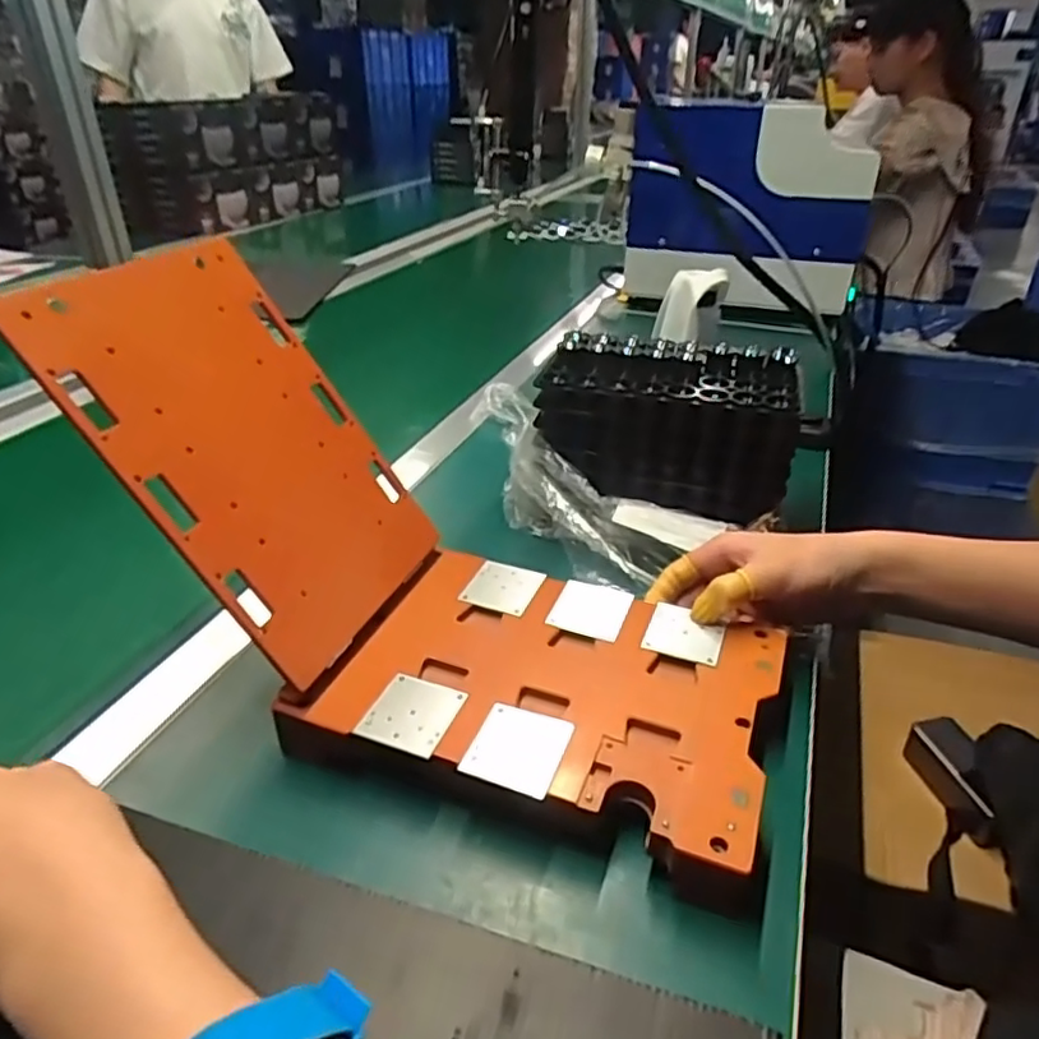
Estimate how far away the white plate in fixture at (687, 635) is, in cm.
43.9
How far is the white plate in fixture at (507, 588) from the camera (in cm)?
48.4
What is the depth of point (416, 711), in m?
0.388
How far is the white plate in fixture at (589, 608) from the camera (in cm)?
46.7
